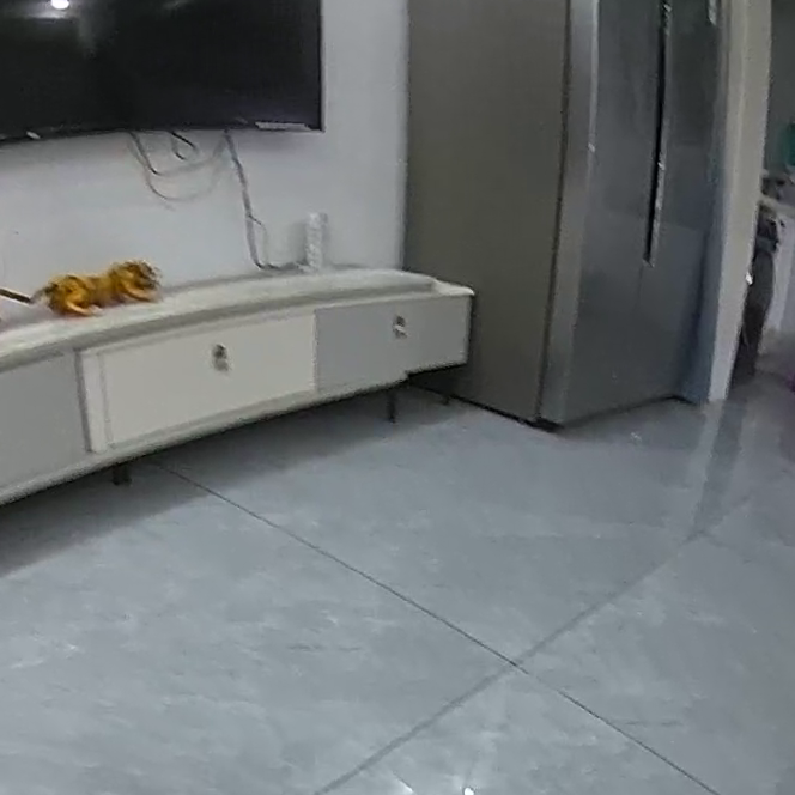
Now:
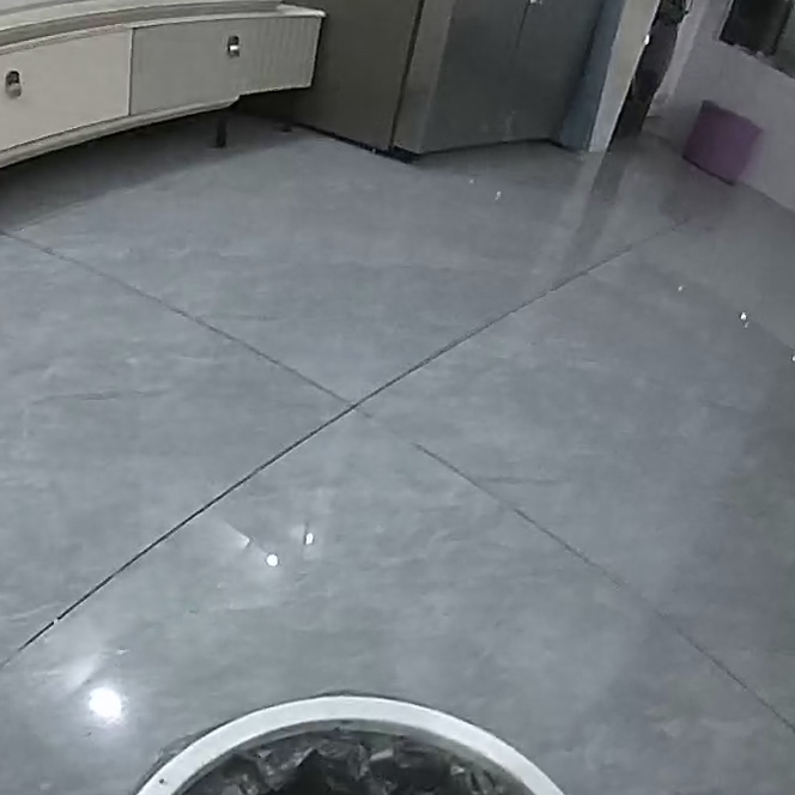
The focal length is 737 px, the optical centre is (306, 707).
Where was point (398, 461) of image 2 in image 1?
[548, 710]
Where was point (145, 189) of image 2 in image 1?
[330, 462]
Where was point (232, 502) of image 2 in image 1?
[416, 741]
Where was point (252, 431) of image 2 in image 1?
[431, 684]
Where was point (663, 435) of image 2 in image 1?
[772, 673]
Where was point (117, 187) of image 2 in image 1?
[307, 458]
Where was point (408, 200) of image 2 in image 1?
[554, 472]
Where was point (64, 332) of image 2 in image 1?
[272, 589]
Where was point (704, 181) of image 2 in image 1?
out of view
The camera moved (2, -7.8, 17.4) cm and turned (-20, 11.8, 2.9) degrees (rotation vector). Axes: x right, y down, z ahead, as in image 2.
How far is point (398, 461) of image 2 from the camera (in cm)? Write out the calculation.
Match in image 1: (548, 710)
Lens distortion: too large to triangulate
Estimated depth ~ 84.8 cm
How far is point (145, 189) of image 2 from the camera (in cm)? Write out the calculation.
Match in image 1: (330, 462)
Lens distortion: too large to triangulate
Estimated depth ~ 119.9 cm
